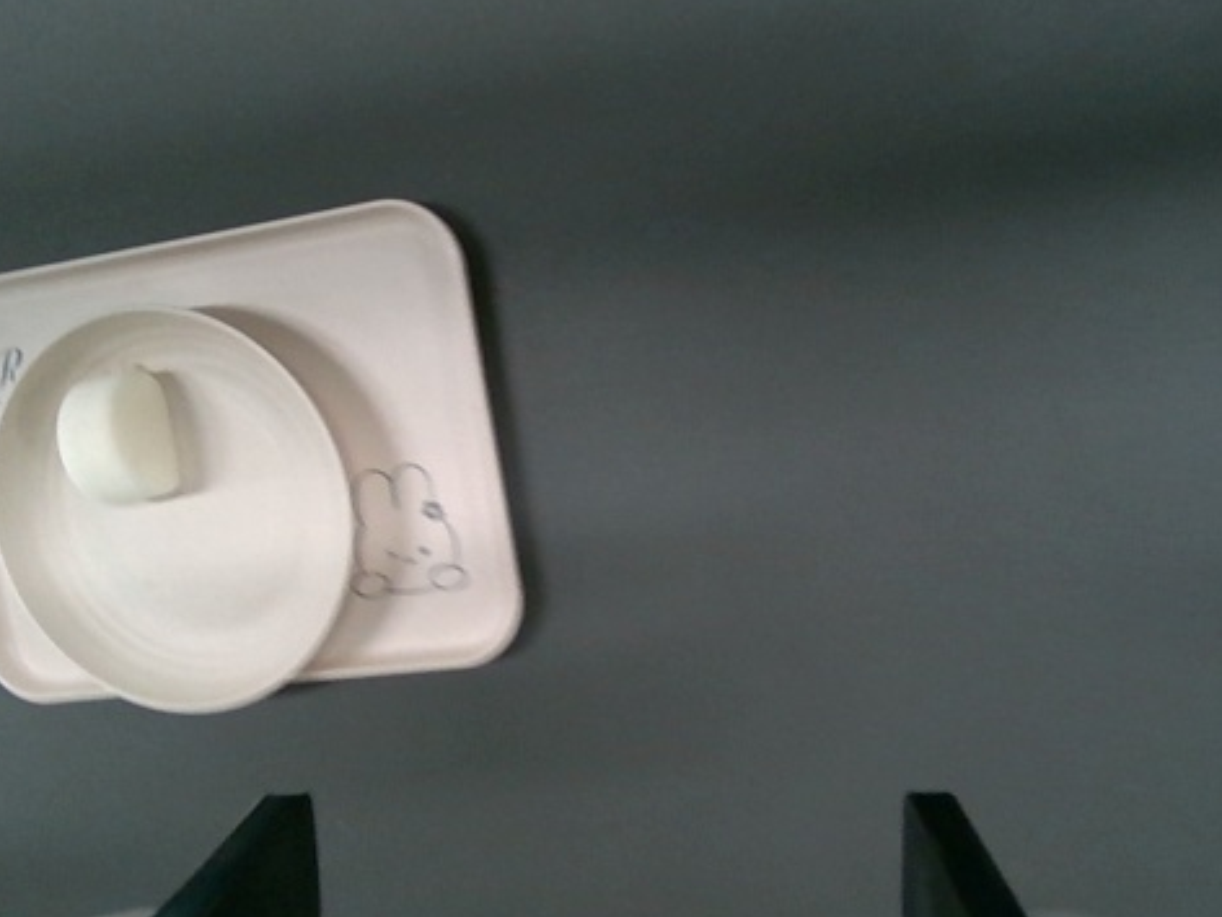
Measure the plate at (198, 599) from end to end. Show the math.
Physical size ≈ 20.0 cm
Edge pixels: (81, 326), (263, 692)
Apparent size = √((263 - 81)² + (692 - 326)²) = 409 px
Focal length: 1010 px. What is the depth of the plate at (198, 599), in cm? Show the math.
Depth = focal length × physical size / apparent size = 1010 × 20.0 / 409 = 49.4 cm
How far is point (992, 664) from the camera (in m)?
0.445
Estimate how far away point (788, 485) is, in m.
0.449
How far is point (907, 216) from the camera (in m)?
0.422
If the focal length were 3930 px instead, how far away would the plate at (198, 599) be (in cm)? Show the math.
Depth = focal length × physical size / apparent size = 3930 × 20.0 / 409 = 192.2 cm
